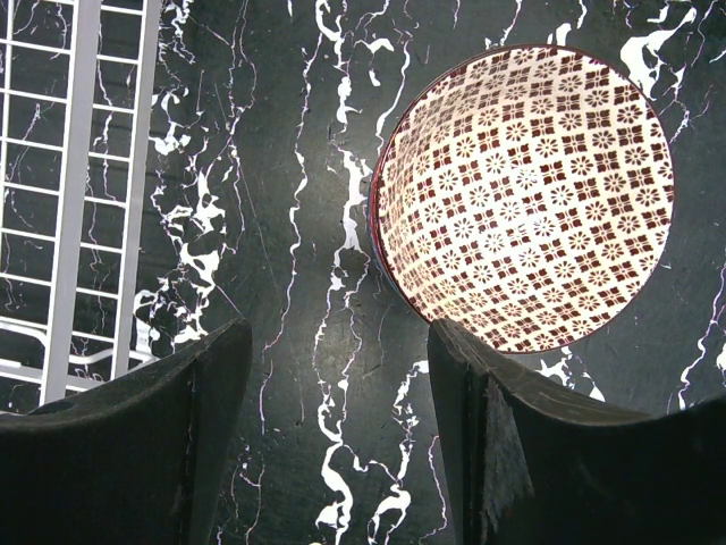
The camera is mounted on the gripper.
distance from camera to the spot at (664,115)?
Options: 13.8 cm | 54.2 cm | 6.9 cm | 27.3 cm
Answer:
27.3 cm
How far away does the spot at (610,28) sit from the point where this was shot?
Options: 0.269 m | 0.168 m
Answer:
0.269 m
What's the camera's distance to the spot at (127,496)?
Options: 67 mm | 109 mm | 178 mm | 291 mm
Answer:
67 mm
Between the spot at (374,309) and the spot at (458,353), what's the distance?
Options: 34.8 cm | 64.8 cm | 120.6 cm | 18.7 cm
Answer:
18.7 cm
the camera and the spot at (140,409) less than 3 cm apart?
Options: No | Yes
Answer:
No
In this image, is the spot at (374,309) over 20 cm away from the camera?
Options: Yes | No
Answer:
Yes
